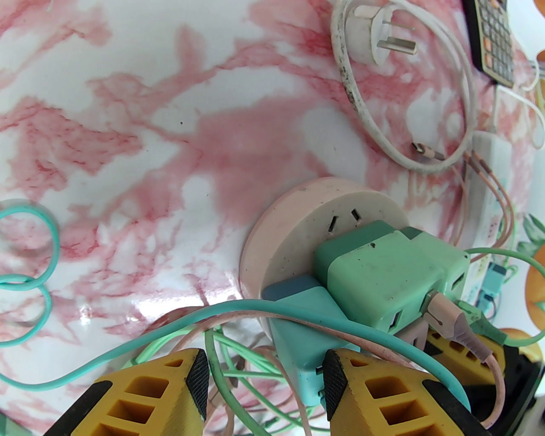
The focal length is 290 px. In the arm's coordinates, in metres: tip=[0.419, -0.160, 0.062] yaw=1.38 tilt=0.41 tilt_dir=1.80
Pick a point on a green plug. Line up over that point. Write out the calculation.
Green plug: pixel (382, 273)
Going straight down, the gripper lands at: (205, 275)
Error right in the image ≈ 0.052 m
Error up in the image ≈ 0.022 m
Image right, in the arm's axes = (cos(yaw), sin(yaw)) = (cos(1.38), sin(1.38)) = (0.190, 0.982)
Image up, in the arm's axes = (-sin(yaw), cos(yaw)) = (-0.982, 0.190)
Move = error right · image right + error up · image up = 0.052 · (0.190, 0.982) + 0.022 · (-0.982, 0.190) = (-0.012, 0.055) m
Target = tip + move = (0.419, -0.160) + (-0.012, 0.055) = (0.407, -0.105) m
Length of the move = √((-0.012)² + 0.055²) = 0.056 m
Lined up before moving (within 0.02 m)? 0.056 ≥ 0.02, so no
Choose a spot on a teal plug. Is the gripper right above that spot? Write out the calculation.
Teal plug: pixel (298, 336)
Going straight down, the gripper lands at: (205, 275)
Error right in the image ≈ 0.018 m
Error up in the image ≈ 0.003 m
Image right, in the arm's axes = (cos(yaw), sin(yaw)) = (cos(1.38), sin(1.38)) = (0.190, 0.982)
Image up, in the arm's axes = (-sin(yaw), cos(yaw)) = (-0.982, 0.190)
Move = error right · image right + error up · image up = 0.018 · (0.190, 0.982) + 0.003 · (-0.982, 0.190) = (0.000, 0.018) m
Target = tip + move = (0.419, -0.160) + (0.000, 0.018) = (0.419, -0.142) m
Length of the move = √(0.000² + 0.018²) = 0.018 m
Lined up (within 0.02 m)? 0.018 < 0.02, so yes
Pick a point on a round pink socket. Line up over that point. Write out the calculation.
Round pink socket: pixel (298, 221)
Going straight down, the gripper lands at: (205, 275)
Error right in the image ≈ 0.034 m
Error up in the image ≈ 0.034 m
Image right, in the arm's axes = (cos(yaw), sin(yaw)) = (cos(1.38), sin(1.38)) = (0.190, 0.982)
Image up, in the arm's axes = (-sin(yaw), cos(yaw)) = (-0.982, 0.190)
Move = error right · image right + error up · image up = 0.034 · (0.190, 0.982) + 0.034 · (-0.982, 0.190) = (-0.027, 0.040) m
Target = tip + move = (0.419, -0.160) + (-0.027, 0.040) = (0.392, -0.120) m
Length of the move = √((-0.027)² + 0.040²) = 0.048 m
Lined up before moving (within 0.02 m)? 0.048 ≥ 0.02, so no
